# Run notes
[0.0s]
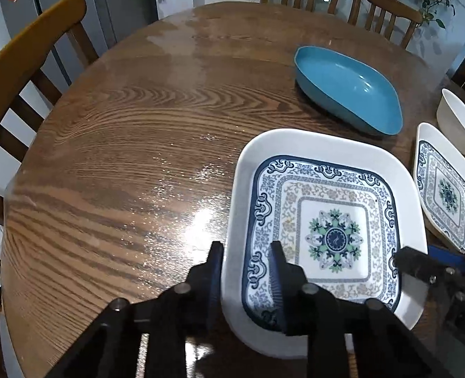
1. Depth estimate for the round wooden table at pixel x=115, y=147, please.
Estimated at 16.7 centimeters.
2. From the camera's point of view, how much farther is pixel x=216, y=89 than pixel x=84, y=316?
Roughly 9.4 centimeters farther from the camera.
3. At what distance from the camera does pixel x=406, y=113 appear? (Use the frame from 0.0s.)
20.2 centimeters.
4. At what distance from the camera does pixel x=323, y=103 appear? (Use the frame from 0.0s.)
Its depth is about 16.5 centimeters.
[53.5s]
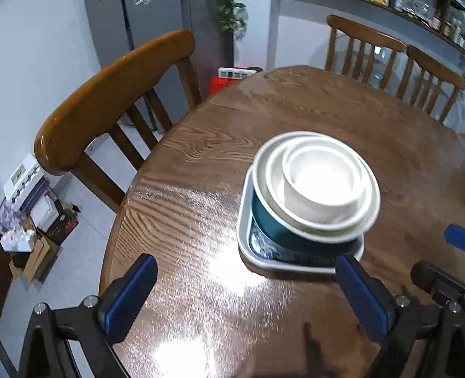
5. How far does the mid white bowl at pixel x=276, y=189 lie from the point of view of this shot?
Somewhere near 20.2 centimeters.
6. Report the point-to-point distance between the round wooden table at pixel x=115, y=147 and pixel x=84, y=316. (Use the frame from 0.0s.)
Around 14.0 centimeters.
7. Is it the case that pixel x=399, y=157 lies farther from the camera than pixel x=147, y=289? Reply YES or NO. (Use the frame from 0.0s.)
YES
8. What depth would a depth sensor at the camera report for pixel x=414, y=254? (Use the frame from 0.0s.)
The camera is 10.0 centimeters from pixel x=414, y=254.
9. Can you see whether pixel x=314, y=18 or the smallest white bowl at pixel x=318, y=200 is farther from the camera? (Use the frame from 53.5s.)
Pixel x=314, y=18 is further away.
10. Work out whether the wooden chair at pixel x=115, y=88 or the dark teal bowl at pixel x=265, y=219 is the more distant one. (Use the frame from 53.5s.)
The wooden chair is further away.
